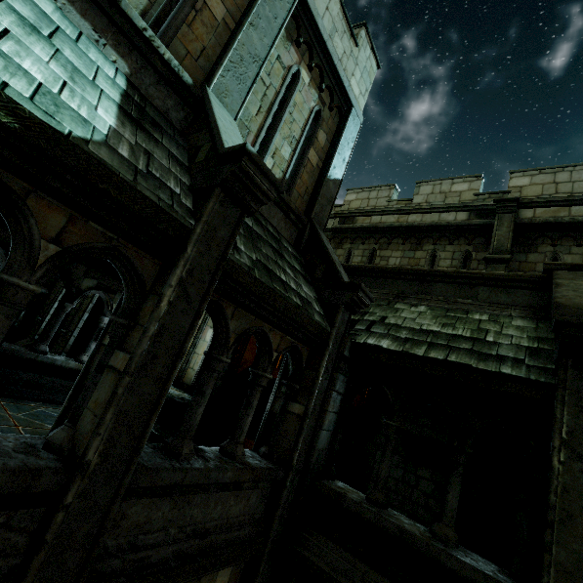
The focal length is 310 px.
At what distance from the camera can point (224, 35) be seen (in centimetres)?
498

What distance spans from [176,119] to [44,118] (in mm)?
2618

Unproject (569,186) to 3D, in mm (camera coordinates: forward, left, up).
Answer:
(9085, -8143, 3088)

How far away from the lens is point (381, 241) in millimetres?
12036

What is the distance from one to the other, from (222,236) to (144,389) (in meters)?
1.69

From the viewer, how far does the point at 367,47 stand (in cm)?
825

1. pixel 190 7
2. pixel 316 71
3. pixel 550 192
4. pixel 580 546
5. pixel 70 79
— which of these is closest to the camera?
pixel 70 79

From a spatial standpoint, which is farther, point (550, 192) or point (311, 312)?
point (550, 192)

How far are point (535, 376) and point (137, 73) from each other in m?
6.59

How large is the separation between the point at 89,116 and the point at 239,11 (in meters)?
4.15

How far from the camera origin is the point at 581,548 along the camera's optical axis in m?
3.26

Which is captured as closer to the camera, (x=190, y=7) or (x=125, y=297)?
(x=125, y=297)

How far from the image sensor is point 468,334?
5337mm

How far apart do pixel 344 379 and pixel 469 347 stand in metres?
2.16

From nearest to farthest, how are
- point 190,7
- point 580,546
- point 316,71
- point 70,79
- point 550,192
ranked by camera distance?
point 70,79 < point 580,546 < point 190,7 < point 316,71 < point 550,192

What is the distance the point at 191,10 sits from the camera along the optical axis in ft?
14.7

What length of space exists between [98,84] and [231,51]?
2616 millimetres

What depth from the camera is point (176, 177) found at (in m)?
3.46

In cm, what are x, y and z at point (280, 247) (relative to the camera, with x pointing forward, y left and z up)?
(566, 19, 80)

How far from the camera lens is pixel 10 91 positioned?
6.67 ft

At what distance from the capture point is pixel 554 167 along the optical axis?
374 inches

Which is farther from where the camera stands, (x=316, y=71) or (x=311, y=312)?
(x=316, y=71)

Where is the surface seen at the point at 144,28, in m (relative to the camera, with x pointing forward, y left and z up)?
(3.86, 1.82, 3.25)
